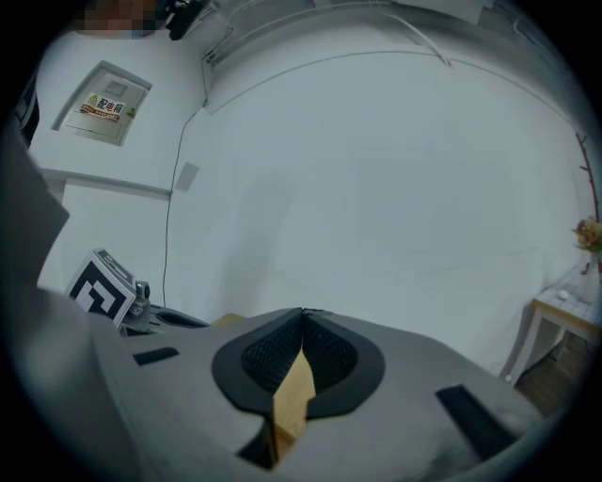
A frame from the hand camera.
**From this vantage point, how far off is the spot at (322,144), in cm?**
48.5 centimeters

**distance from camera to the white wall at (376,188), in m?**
0.424 meters

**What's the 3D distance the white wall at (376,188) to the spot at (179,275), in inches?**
48.9 inches

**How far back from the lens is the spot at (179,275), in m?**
0.795 meters

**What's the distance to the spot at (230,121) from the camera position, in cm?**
67.4 centimeters

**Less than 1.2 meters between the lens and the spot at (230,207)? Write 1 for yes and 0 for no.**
1

